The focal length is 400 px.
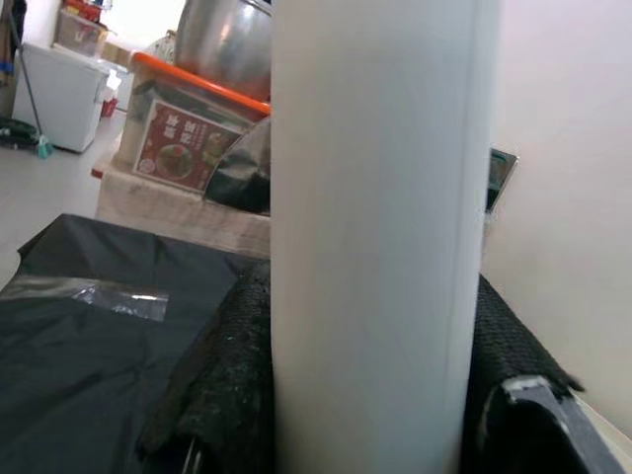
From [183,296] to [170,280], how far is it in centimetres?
4.2

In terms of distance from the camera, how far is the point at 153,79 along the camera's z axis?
0.932 meters

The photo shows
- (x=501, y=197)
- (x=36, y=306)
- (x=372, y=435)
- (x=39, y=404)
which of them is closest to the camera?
(x=372, y=435)

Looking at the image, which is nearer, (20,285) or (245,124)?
(20,285)

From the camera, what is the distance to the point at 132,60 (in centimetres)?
91.2

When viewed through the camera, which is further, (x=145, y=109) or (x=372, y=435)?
(x=145, y=109)

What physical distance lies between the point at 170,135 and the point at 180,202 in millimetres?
163

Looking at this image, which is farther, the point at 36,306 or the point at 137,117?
the point at 137,117

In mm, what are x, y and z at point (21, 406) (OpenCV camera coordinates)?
(-236, 134, 318)

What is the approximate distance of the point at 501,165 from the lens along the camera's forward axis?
2.996 feet

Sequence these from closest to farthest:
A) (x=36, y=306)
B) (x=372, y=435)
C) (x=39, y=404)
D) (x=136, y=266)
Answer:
1. (x=372, y=435)
2. (x=39, y=404)
3. (x=36, y=306)
4. (x=136, y=266)

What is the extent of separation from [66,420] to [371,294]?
366 millimetres

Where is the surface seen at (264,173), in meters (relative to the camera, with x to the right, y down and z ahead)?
(-0.149, -0.172, 1.083)

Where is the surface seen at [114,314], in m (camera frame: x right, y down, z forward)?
(-0.236, 0.089, 0.461)

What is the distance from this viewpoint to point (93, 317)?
0.442 m

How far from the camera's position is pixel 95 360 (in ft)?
1.271

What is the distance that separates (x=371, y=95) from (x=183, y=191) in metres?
1.021

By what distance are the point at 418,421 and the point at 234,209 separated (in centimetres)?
101.9

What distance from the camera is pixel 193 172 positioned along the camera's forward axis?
1018mm

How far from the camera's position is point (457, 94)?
2.40 inches

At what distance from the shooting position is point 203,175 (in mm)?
1027

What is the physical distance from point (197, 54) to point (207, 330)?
1.063m

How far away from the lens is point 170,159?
993 millimetres
